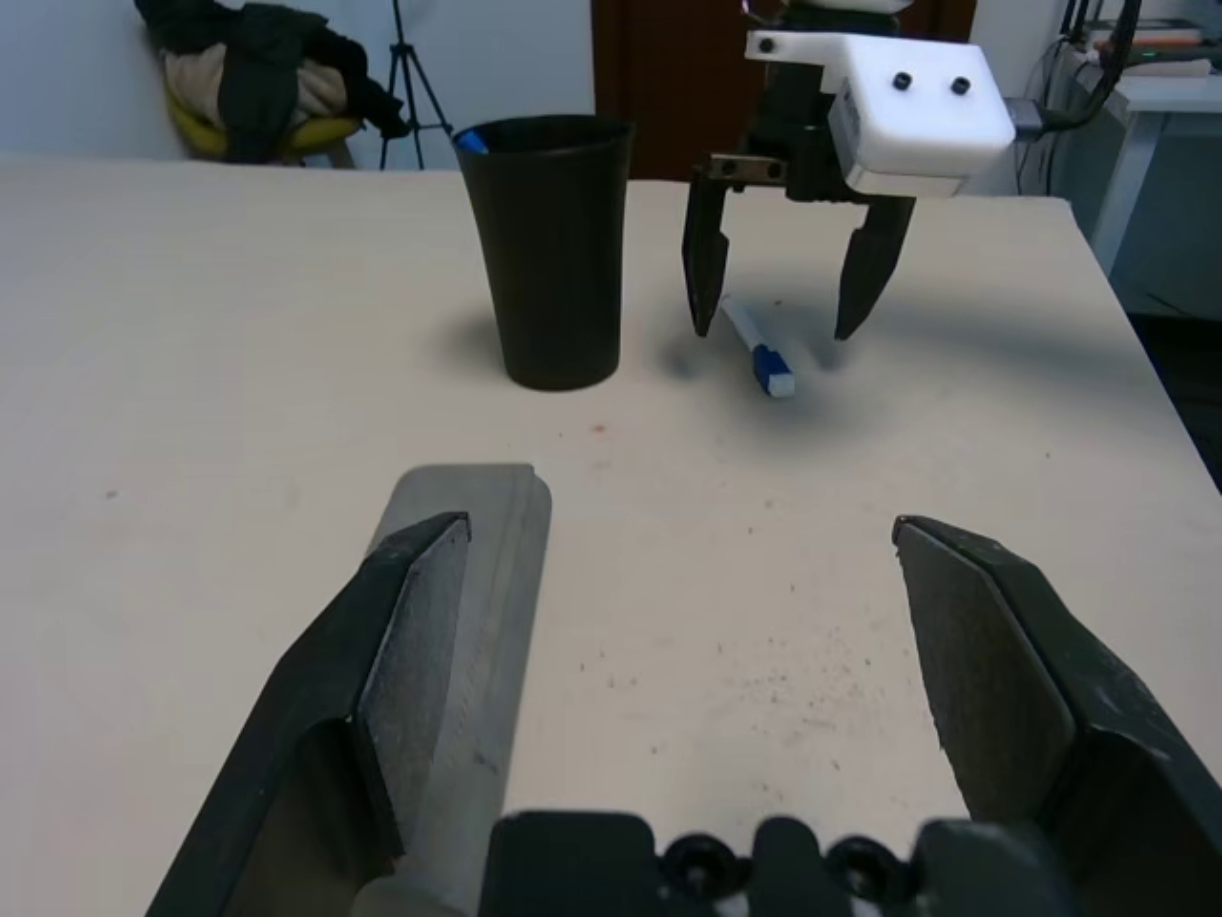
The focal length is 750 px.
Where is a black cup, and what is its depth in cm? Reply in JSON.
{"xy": [545, 180], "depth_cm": 30.2}
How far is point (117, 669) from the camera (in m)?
0.237
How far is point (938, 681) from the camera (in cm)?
10.3
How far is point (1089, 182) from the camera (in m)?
1.518
